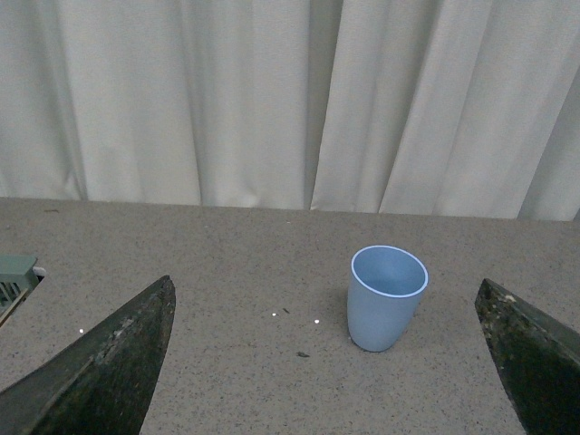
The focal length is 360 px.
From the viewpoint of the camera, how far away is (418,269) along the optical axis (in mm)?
386

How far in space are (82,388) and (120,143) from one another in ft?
1.968

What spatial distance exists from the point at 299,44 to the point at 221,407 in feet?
1.522

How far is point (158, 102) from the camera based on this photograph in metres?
0.549

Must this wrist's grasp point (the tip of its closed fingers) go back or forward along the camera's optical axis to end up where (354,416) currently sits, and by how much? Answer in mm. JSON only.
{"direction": "forward", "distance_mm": 245}

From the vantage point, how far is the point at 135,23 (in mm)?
490

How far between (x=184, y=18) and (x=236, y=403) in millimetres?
492

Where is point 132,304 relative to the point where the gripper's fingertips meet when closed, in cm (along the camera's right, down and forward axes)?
(-4.7, 0.0, -1.8)

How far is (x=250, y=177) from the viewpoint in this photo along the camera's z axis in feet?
2.067

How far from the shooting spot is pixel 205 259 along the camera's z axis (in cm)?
52.7

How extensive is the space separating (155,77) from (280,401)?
466 millimetres

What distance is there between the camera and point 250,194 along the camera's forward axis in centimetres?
64.8

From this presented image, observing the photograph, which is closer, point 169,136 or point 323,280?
point 323,280

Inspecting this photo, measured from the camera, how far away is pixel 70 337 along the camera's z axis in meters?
0.405

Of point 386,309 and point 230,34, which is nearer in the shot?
point 386,309

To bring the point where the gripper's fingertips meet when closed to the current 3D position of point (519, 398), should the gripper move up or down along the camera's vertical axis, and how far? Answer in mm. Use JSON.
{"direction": "down", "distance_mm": 22}

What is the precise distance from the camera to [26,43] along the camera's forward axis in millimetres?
518

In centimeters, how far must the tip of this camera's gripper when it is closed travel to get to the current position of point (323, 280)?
40.9

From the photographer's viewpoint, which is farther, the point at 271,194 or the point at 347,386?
the point at 271,194

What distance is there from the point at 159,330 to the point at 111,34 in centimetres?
54.7

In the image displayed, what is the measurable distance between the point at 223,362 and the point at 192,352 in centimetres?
3.7

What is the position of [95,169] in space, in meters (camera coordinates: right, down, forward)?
(-0.332, -0.092, 0.614)

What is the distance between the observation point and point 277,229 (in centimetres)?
60.2

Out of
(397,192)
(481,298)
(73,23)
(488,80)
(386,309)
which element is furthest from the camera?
(397,192)

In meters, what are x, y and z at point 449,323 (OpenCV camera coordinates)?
(0.199, 0.127, 0.451)

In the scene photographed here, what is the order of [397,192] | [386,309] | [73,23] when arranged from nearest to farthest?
[386,309] → [73,23] → [397,192]

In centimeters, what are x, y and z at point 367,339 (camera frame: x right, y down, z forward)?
(8.4, 12.6, 39.1)
